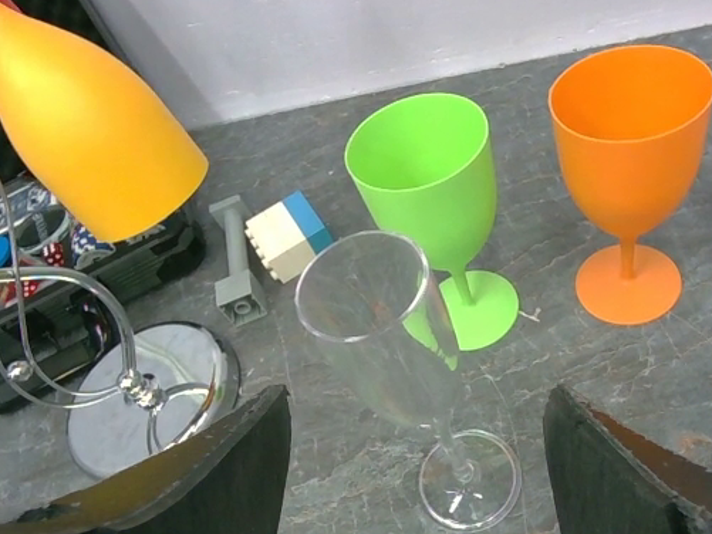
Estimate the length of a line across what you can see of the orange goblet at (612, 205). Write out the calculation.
True size ≈ 18.1 cm
Edges: (593, 314), (641, 45)
Size in the image = √((641 − 593)² + (314 − 45)²) = 273 px
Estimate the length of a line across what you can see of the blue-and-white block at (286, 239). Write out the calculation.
True size ≈ 6.3 cm
Edges: (258, 256), (320, 219)
Size in the image = √((320 − 258)² + (256 − 219)²) = 72 px
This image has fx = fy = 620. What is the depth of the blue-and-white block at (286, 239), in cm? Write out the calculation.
Depth = focal length × true size ÷ size in the image = 620 × 6.3 ÷ 72 = 54.2 cm
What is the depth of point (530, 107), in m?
0.595
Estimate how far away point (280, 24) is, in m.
0.663
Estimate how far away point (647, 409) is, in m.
0.394
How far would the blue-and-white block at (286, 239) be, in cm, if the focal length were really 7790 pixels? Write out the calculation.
Depth = focal length × true size ÷ size in the image = 7790 × 6.3 ÷ 72 = 681.6 cm
